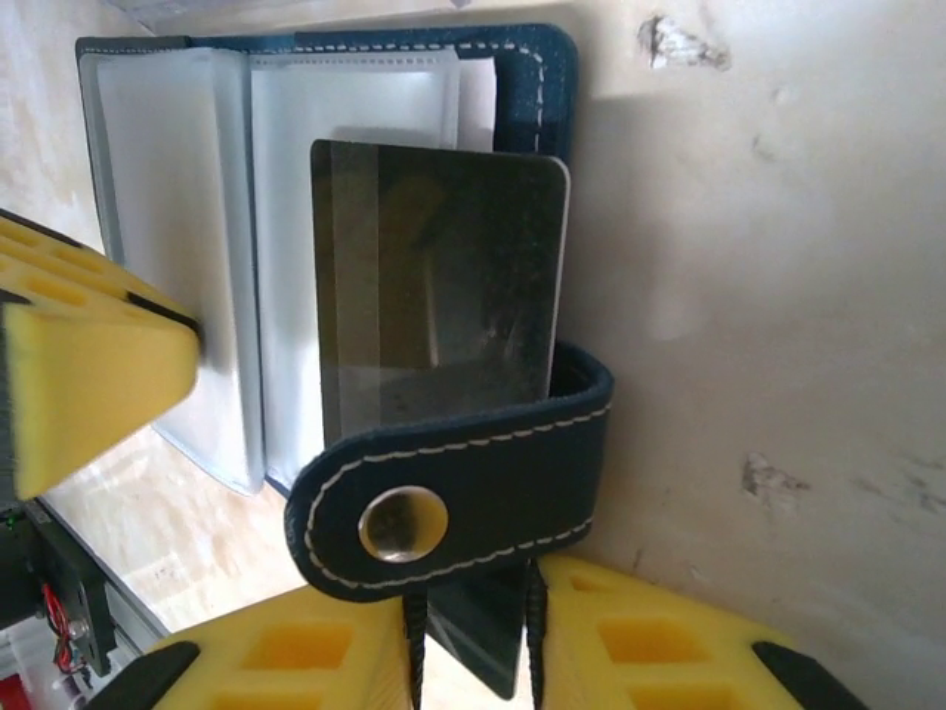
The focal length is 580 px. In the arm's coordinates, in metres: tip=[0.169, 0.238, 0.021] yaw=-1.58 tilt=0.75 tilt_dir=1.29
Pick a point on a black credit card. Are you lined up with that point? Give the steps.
Black credit card: pixel (436, 283)
Where the gripper would land if lowered vertically: (477, 581)
Error right in the picture ~ -0.004 m
Error up in the picture ~ 0.047 m
Picture right, in the arm's axes = (cos(yaw), sin(yaw)) = (cos(-1.58), sin(-1.58)) = (-0.009, -1.000)
Picture up, in the arm's axes = (-sin(yaw), cos(yaw)) = (1.000, -0.009)
Move = error right * picture right + error up * picture up = -0.004 * (-0.009, -1.000) + 0.047 * (1.000, -0.009) = (0.047, 0.004) m
Target = tip + move = (0.169, 0.238) + (0.047, 0.004) = (0.216, 0.242) m
Length of the move = sqrt(0.047**2 + 0.004**2) = 0.047 m
Lined up (within 0.02 m)? 0.047 >= 0.02, so no
